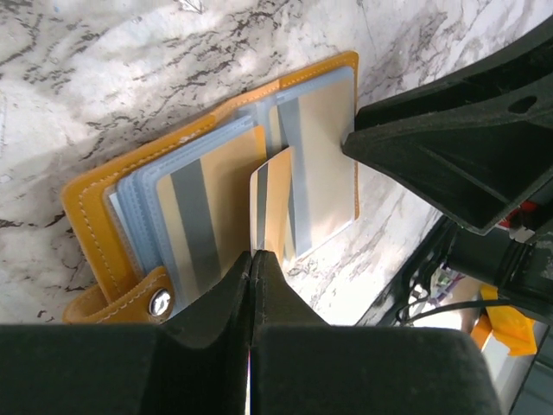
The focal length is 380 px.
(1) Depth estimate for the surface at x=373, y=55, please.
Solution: That's 21.0 cm.
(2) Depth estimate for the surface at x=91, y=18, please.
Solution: That's 10.4 cm.
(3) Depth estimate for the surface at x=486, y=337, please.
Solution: That's 77.4 cm.
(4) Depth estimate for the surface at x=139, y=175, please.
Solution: That's 11.1 cm.
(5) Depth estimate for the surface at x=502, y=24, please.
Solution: That's 34.3 cm.
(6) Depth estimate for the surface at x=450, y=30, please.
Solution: That's 27.1 cm.
